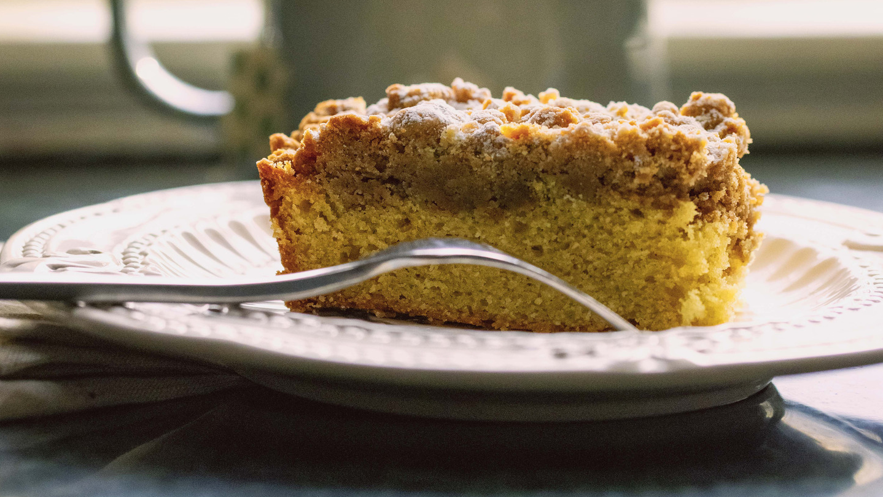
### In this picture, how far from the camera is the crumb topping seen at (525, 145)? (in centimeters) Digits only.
23.1

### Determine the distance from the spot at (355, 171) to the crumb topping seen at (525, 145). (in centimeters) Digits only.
3.3

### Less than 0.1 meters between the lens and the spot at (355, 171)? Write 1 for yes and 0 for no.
0

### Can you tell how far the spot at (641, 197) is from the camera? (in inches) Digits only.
9.0

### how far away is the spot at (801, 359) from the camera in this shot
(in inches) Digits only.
7.2

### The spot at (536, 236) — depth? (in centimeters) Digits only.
23.6

